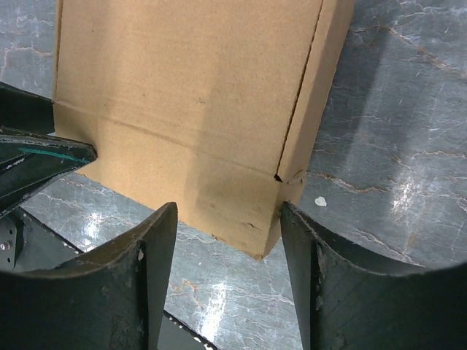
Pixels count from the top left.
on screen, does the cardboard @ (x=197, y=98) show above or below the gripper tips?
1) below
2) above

2)

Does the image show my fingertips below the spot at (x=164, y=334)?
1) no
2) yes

1)

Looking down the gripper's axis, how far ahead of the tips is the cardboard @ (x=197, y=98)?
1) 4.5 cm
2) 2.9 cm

1)

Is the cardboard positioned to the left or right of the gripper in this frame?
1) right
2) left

2)

